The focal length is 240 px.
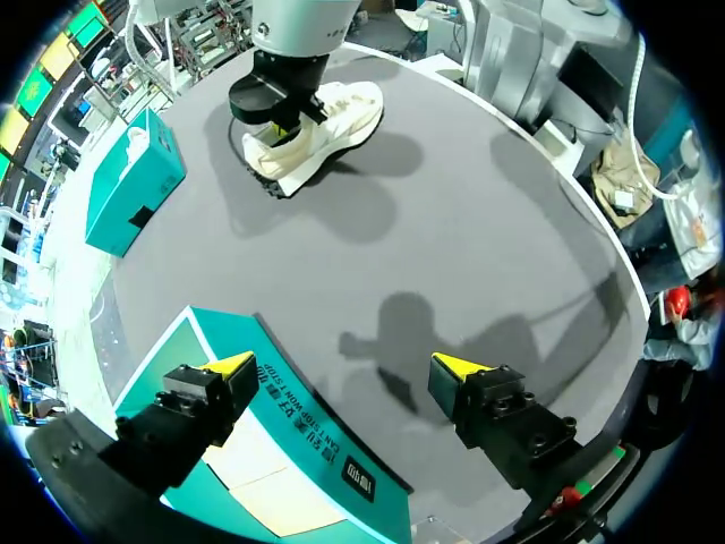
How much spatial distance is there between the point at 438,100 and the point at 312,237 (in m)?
0.407

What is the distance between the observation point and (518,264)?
0.996 feet

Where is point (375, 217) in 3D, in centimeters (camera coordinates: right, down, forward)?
(3.0, -8.0, 34.7)

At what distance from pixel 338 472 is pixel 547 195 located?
53.4cm

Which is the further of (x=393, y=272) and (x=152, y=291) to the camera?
(x=152, y=291)

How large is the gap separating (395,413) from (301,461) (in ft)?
0.513

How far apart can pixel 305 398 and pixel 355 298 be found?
0.150m

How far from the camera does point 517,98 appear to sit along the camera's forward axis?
1.625ft

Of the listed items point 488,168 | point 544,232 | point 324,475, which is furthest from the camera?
point 488,168

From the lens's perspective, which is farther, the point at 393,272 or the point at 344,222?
the point at 344,222

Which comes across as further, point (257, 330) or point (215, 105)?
point (215, 105)

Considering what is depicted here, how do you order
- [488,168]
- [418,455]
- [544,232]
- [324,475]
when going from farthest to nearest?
[488,168], [544,232], [418,455], [324,475]

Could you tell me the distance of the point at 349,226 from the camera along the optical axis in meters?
0.349

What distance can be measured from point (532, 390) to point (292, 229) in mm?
452

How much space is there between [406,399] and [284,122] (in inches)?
17.00

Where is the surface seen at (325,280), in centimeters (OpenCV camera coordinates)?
(-4.1, 1.3, 33.4)

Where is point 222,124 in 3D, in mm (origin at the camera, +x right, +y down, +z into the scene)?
(-342, -381, 465)

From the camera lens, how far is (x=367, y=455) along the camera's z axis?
0.872 ft

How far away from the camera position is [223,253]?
0.366 meters

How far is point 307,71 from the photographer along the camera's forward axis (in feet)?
0.651

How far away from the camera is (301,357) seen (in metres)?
0.312

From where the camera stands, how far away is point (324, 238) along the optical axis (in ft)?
1.145

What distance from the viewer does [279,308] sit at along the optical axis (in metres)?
0.332
